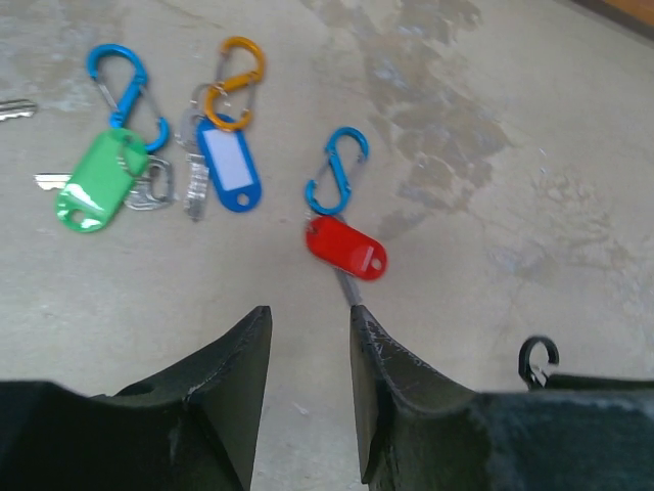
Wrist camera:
Q1. If the blue clip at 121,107 is the target, is a leftward correction in the camera view the wrong move? Format: JSON
A1. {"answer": "no"}

Q2. If a pointer landed on the blue clip when it was meant for the red-tagged key at 339,244, which direction would correct it, left or right? Format: JSON
A2. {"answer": "right"}

Q3. If you number the objects in this photo along a horizontal line so that the red-tagged key at 339,244 gets a smaller number than the green-tagged key at 89,199, do you start counting from the right or left? Format: JSON
A3. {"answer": "right"}

Q4. Would the blue-tagged key at 226,150 be on the right or left hand side of a person facing the camera head-on? Format: JSON
A4. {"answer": "right"}

Q5. Pushing a blind up over this picture from the bottom, which disappears first: the blue clip or the red-tagged key at 339,244? Format: JSON
A5. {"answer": "the red-tagged key"}

Q6. Someone told to hand over the right one of the blue-tagged key at 226,150 and the green-tagged key at 89,199, as seen in this photo, gives the blue-tagged key at 226,150. Was that wrong? Format: JSON
A6. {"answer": "no"}

